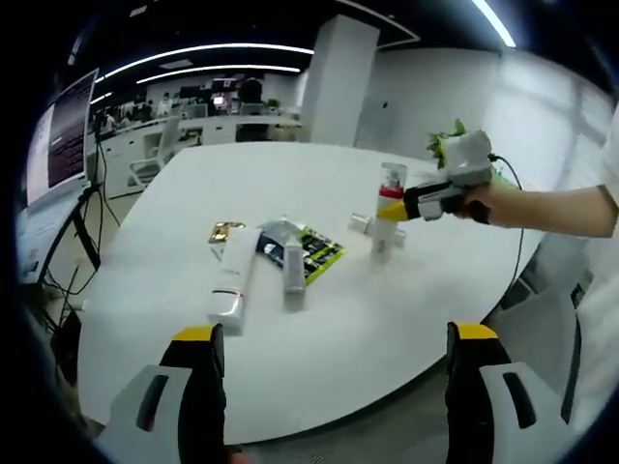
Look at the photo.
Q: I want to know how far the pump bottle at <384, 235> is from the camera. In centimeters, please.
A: 32.2 cm from the camera.
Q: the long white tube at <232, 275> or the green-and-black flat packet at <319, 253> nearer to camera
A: The long white tube.
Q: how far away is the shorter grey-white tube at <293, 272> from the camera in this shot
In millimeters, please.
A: The shorter grey-white tube at <293, 272> sits about 264 mm away.
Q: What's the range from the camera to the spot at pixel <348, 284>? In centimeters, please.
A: About 30.5 cm.
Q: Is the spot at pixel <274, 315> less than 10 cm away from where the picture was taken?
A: no
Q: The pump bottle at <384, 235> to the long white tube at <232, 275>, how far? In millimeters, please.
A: My estimate is 234 mm.
